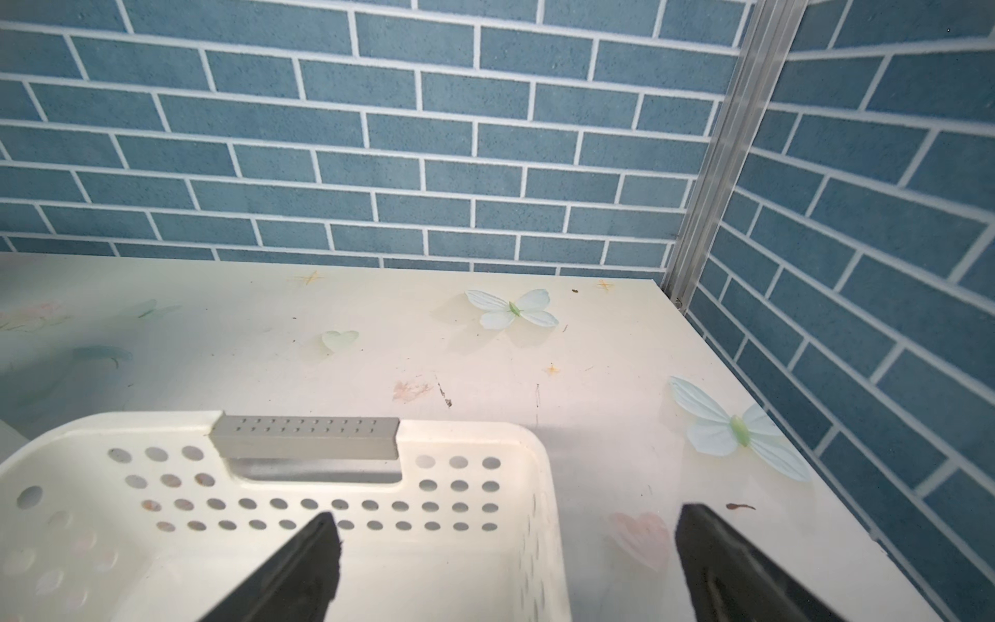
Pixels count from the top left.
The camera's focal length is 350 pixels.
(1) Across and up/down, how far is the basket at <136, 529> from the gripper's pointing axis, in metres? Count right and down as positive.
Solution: [-0.184, 0.075]
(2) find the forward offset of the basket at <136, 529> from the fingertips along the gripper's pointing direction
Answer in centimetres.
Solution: 4.8
